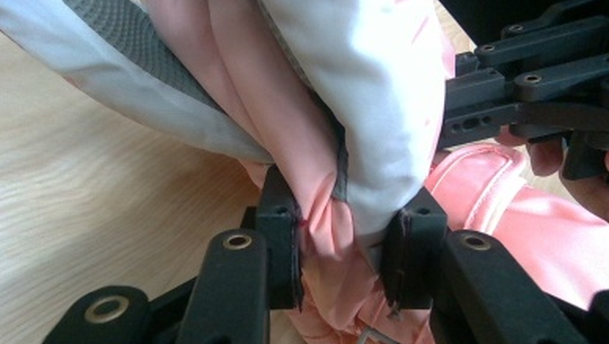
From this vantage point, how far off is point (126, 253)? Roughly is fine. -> 0.13 m.
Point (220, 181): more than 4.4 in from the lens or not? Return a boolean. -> true
